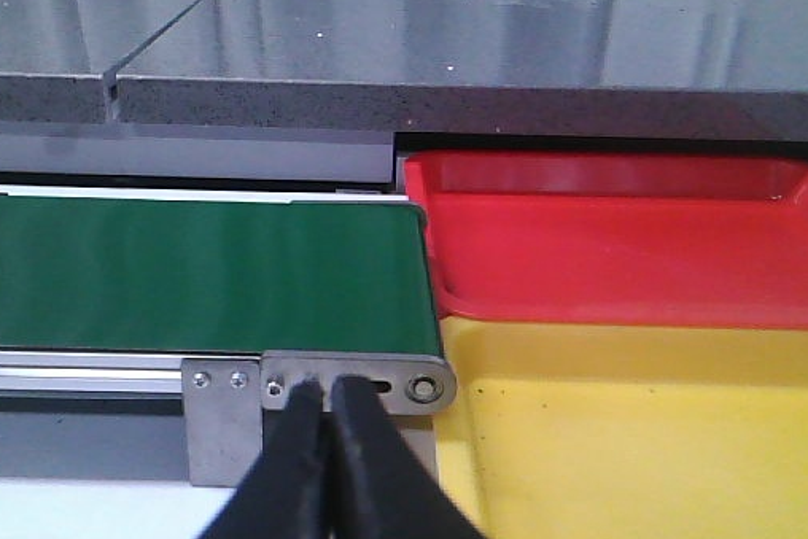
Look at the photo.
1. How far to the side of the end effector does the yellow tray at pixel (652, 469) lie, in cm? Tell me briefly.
14.4 cm right, roughly.
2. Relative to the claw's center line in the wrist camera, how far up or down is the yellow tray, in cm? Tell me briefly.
Roughly 15.9 cm down.
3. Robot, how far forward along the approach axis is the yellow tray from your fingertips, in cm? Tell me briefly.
20.1 cm along the approach axis.
